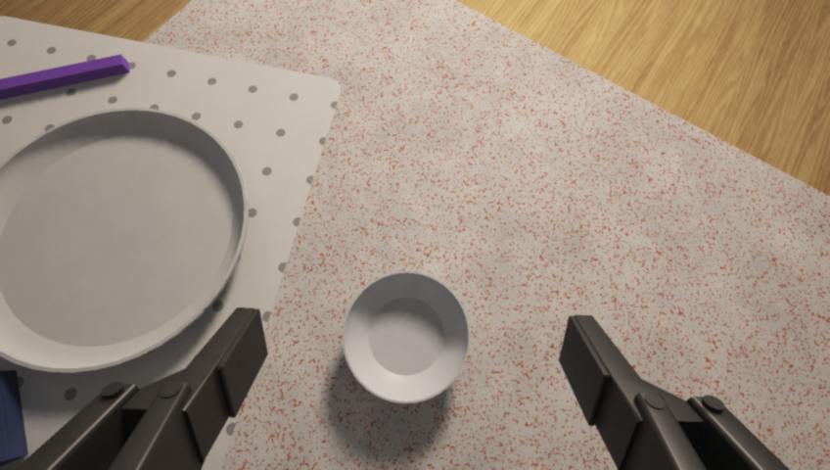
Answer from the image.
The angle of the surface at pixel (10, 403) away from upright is 0°.
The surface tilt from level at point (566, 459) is 0°.
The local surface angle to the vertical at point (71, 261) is 90°.
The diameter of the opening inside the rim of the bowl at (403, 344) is 9.7 cm.
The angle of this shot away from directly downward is 18°.
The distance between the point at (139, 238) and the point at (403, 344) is 25.2 cm.
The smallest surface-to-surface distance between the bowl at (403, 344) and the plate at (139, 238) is 10.5 cm.
